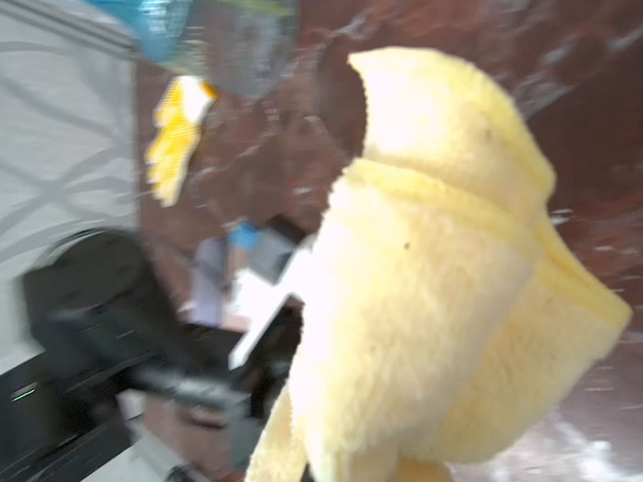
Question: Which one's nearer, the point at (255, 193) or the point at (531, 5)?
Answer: the point at (531, 5)

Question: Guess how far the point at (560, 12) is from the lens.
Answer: roughly 19.4 cm

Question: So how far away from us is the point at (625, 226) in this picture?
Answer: roughly 17.0 cm

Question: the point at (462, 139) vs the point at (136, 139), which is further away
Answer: the point at (136, 139)

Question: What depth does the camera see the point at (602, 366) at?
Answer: roughly 17.5 cm

